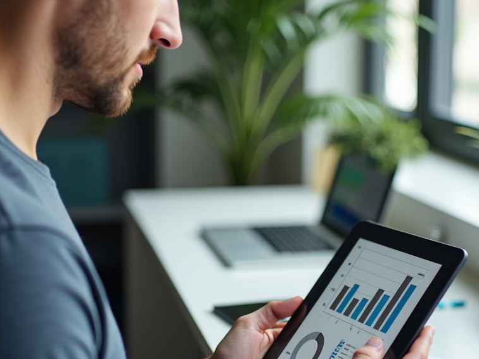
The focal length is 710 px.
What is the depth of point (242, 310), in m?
1.211
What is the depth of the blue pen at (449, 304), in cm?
127.3
